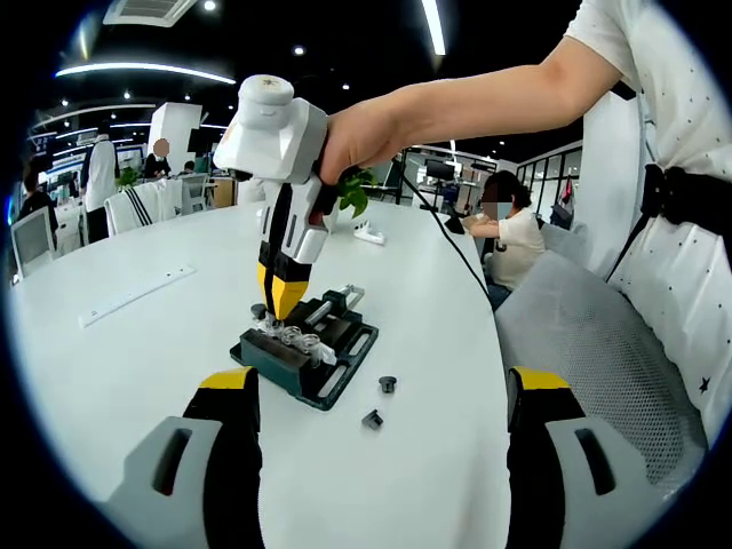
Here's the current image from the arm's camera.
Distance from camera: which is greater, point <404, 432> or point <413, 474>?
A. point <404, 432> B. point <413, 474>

A. point <404, 432>

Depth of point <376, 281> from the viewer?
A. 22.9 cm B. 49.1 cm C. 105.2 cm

B. 49.1 cm

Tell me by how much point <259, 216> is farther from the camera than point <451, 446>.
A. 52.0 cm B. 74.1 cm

B. 74.1 cm

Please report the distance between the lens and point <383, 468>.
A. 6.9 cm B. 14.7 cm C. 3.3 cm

B. 14.7 cm

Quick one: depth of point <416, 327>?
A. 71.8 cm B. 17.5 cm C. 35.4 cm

C. 35.4 cm

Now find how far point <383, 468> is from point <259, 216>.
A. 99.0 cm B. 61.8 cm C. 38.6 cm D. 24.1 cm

A. 99.0 cm

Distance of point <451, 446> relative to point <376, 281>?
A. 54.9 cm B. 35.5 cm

B. 35.5 cm

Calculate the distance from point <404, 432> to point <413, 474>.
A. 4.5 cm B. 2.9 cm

A. 4.5 cm

